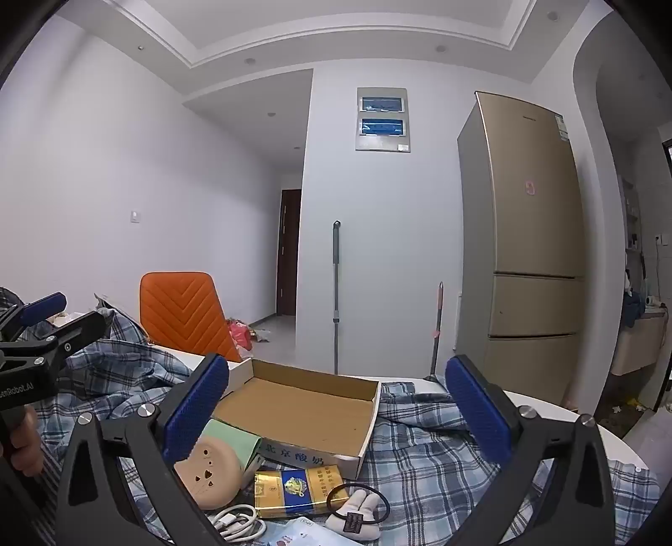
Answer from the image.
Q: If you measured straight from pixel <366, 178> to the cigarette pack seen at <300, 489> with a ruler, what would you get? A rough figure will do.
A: 1.5 m
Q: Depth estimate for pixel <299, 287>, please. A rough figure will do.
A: 1.5 m
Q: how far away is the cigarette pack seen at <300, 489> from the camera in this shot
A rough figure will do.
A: 0.2 m
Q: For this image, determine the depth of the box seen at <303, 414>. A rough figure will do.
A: 0.3 m
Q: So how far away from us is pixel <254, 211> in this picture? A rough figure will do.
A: 3.4 m
